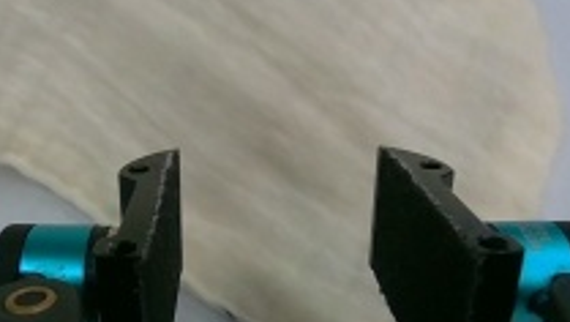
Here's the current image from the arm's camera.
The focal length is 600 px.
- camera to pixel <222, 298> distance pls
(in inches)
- 4.9 in
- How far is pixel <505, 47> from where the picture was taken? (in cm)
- 16.1 cm
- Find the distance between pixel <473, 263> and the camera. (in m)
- 0.071 m
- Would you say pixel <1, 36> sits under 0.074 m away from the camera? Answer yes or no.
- No
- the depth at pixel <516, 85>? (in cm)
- 15.5 cm
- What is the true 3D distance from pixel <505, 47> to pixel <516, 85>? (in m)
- 0.012 m
